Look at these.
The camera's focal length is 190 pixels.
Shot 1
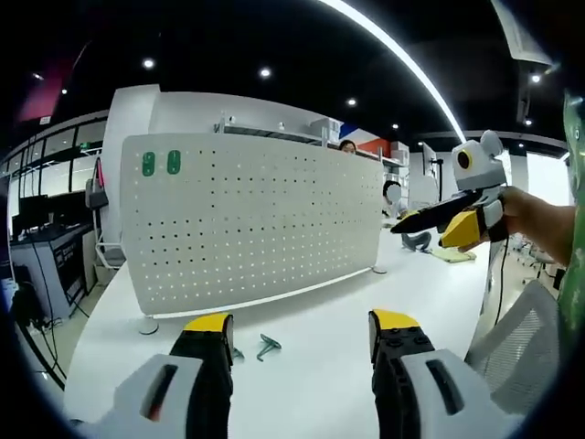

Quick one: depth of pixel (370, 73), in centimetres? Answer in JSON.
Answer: {"value_cm": 219.0}
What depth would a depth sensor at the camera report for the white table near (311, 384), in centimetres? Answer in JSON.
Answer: {"value_cm": 20.2}
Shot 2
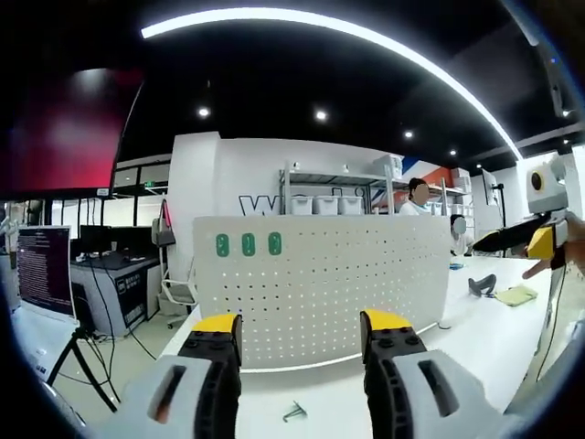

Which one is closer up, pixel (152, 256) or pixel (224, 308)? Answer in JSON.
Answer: {"value": "pixel (224, 308)"}
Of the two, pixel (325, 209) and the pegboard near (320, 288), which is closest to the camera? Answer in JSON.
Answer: {"value": "pegboard near (320, 288)"}
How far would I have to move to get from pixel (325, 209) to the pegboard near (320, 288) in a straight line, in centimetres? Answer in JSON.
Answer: {"value_cm": 202.6}
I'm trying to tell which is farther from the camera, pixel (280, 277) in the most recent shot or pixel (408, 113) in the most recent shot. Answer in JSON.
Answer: {"value": "pixel (408, 113) in the most recent shot"}
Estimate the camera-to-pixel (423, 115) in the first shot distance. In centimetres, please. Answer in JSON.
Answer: {"value_cm": 310.0}
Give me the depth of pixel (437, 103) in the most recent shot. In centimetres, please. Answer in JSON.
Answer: {"value_cm": 202.3}
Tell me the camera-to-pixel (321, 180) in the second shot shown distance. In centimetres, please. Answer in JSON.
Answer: {"value_cm": 269.9}
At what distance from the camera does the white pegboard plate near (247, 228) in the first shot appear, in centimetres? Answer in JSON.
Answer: {"value_cm": 38.5}
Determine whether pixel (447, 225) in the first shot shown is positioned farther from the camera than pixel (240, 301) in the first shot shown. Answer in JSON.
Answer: {"value": false}
